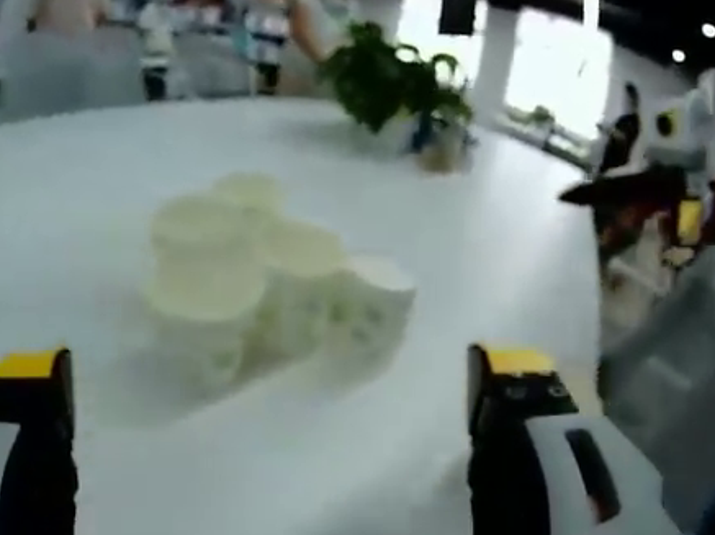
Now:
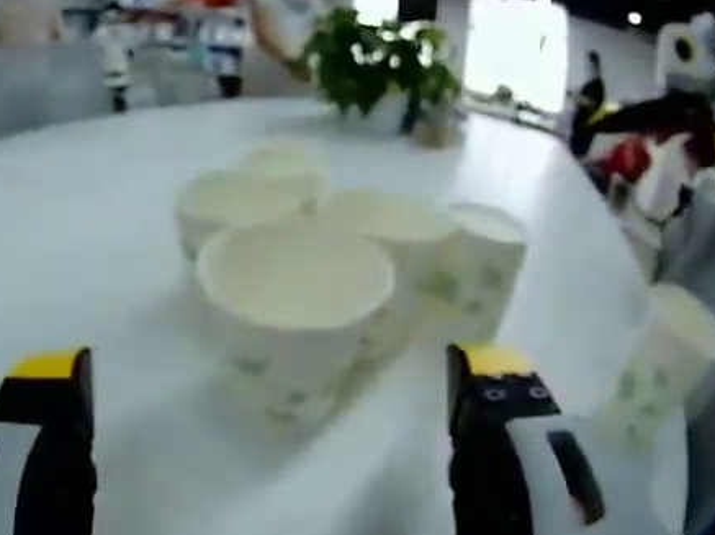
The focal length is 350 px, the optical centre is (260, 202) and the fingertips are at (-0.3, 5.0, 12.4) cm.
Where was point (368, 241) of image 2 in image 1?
[265, 271]
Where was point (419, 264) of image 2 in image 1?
[303, 295]
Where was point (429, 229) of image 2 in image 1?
[321, 268]
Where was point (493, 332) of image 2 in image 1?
[382, 359]
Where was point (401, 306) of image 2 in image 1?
[289, 327]
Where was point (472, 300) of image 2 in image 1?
[357, 330]
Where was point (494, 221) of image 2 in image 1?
[392, 268]
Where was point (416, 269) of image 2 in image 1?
[301, 298]
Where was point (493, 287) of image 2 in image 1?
[375, 323]
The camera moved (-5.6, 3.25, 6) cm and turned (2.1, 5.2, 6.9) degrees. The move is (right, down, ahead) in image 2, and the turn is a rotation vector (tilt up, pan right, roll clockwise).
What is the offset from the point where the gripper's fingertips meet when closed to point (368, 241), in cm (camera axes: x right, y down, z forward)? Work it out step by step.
In image 1: (265, 271)
Lens distortion: small
Corrected for the turn = (265, 271) rotated by (-2.1, -5.2, -6.9) degrees = (242, 285)
Parallax in x = 242 - 368 = -126 px
Pixels from centre = 242 - 260 = -18 px
Depth = (focal length * move right - pixels from centre * move ahead) / parallax = (350 * (-5.6) - (-18) * 6) / (-126) = (-1960 - (-108)) / (-126) = -1852 / (-126) = 14.7 cm
Right of the camera ~ 4.7 cm
Down from the camera ~ 1.7 cm
From the fingertips = (right, down, depth) - fingertips = (4.7, 1.7, 14.7) - (-0.3, 5.0, 12.4) = (5.0, -3.3, 2.3) cm
Would the fingertips close on that exact spot? no
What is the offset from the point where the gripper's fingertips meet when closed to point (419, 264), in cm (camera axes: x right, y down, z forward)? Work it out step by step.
In image 1: (303, 295)
Lens distortion: too large to triangulate
Depth ~ 14.7 cm
Right of the camera ~ 7.3 cm
Down from the camera ~ 2.8 cm
From the fingertips = (right, down, depth) - fingertips = (7.3, 2.8, 14.7) - (-0.3, 5.0, 12.4) = (7.6, -2.2, 2.3) cm
Would the fingertips close on that exact spot? no
